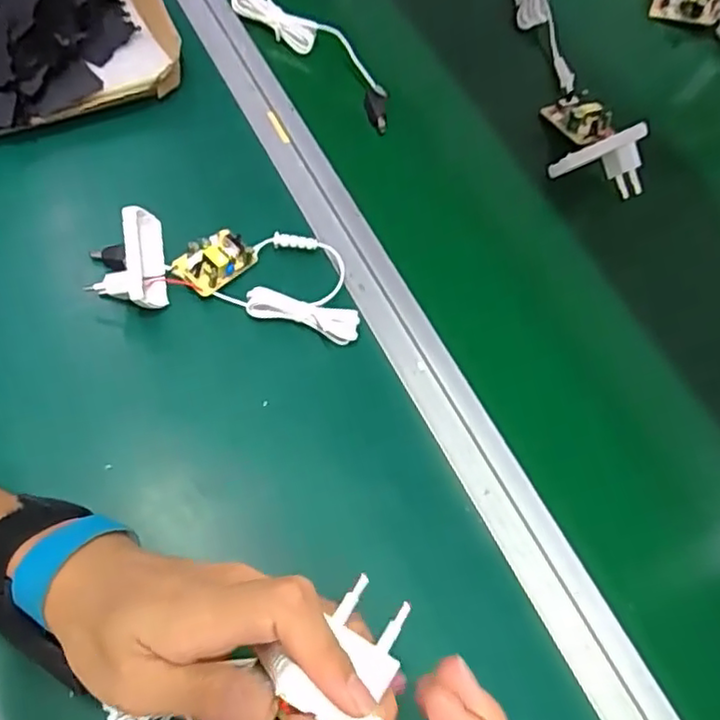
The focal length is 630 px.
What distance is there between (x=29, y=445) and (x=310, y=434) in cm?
18.4

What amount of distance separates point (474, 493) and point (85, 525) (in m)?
0.235

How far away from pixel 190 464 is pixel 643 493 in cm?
50.0

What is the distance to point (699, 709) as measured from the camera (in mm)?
585

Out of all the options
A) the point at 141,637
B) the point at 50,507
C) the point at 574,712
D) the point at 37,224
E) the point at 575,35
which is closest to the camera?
the point at 141,637

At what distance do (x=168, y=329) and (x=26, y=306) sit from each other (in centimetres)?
9.9

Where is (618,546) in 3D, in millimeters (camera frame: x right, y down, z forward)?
(268, 204, 690)

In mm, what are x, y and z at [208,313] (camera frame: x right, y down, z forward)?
(-106, -29, 426)

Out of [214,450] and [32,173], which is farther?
[32,173]

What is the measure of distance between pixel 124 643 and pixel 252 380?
23.4 centimetres

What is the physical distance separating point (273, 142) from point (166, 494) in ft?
1.001

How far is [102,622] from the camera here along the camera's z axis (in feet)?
0.654

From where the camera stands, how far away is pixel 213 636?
0.185 m

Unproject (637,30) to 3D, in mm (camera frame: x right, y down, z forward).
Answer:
(258, -308, 723)

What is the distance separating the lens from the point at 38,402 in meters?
0.386

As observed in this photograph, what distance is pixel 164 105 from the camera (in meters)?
0.526

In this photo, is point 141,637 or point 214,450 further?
point 214,450

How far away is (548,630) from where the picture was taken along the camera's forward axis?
0.360 m

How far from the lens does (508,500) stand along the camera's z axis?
39.6 cm

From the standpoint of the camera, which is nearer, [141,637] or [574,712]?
[141,637]

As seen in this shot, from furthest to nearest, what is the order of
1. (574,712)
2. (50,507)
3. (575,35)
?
1. (575,35)
2. (574,712)
3. (50,507)

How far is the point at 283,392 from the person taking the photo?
1.351 feet

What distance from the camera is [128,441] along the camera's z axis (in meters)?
0.394
